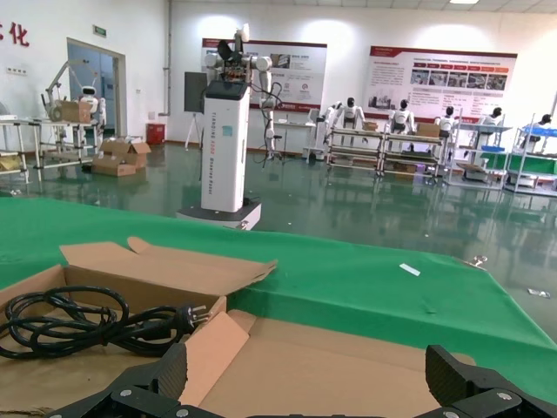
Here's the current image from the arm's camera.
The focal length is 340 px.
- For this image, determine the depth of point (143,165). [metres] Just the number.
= 5.273
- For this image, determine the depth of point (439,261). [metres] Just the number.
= 0.710
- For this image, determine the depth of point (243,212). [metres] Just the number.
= 2.717
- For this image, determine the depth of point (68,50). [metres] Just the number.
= 5.109
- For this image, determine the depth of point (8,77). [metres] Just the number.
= 4.386
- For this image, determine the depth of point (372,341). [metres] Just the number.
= 0.453
